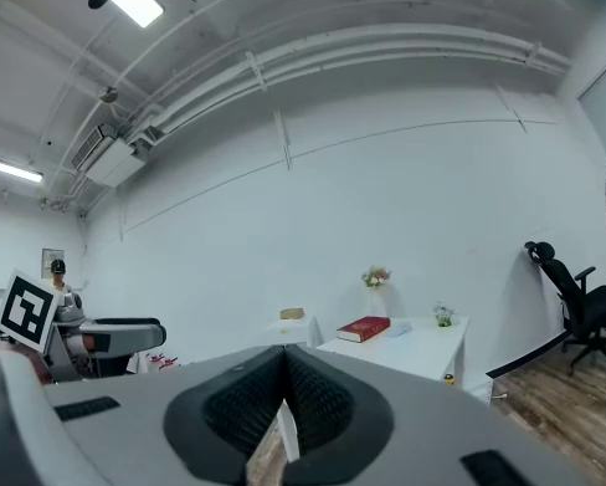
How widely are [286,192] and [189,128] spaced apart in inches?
74.02

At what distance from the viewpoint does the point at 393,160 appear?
4.740ft

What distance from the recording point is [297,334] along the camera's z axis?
1105 millimetres

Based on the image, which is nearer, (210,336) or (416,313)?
(416,313)

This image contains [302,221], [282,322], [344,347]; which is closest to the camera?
[344,347]

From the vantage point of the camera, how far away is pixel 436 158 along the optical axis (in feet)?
4.475

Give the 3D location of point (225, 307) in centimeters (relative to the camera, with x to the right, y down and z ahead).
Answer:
(-70.7, 59.4, 157.1)

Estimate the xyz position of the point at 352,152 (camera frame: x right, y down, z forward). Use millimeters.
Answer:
(431, -781, 1534)

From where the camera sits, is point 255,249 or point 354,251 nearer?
point 354,251

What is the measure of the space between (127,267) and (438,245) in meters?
3.630

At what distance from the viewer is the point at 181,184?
6.378 feet

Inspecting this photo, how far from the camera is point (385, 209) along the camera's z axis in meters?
1.401

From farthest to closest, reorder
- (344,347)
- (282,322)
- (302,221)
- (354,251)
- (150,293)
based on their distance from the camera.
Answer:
(150,293)
(302,221)
(354,251)
(282,322)
(344,347)

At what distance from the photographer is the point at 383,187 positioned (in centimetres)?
143.0

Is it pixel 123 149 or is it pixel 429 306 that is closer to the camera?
pixel 429 306

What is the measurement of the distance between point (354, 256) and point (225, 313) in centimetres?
123.8

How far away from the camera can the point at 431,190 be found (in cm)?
134.0

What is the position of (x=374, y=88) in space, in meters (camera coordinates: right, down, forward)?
(0.760, -1.574, 1.595)

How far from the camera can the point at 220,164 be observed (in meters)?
1.840

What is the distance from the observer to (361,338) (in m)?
0.871

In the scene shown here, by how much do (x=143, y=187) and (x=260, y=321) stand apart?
2598mm

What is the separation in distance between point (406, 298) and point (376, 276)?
387mm

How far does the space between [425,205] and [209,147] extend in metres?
2.288
